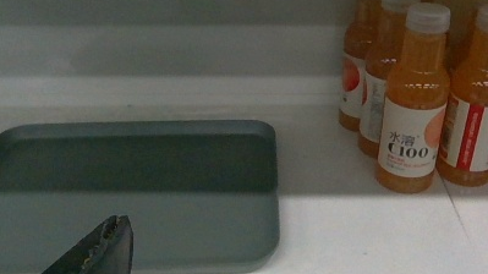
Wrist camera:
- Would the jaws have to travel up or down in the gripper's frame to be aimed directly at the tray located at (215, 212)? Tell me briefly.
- The gripper should go down.
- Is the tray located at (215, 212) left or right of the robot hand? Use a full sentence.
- Relative to the gripper, the tray located at (215, 212) is on the left.
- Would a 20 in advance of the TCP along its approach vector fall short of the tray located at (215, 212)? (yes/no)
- No.
